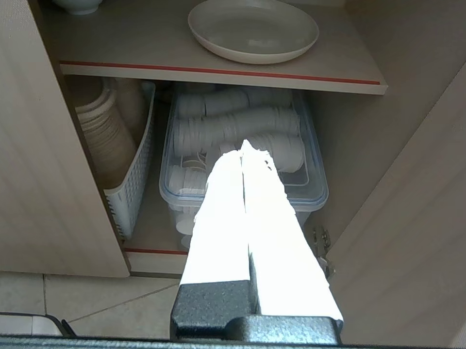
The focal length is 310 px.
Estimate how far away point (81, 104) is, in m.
0.499
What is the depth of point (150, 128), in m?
0.700
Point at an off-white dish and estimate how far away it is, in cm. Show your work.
Position in the image: (258, 32)
Edges: (192, 31), (318, 31)
Apparent span = 318 - 192 = 126 px
Real span ≈ 19.6 cm
Depth = focal length × real span / apparent span = 310 × 19.6 / 126 = 48.2 cm
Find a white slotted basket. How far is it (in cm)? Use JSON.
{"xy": [124, 197], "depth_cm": 60.8}
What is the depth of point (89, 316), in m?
0.688
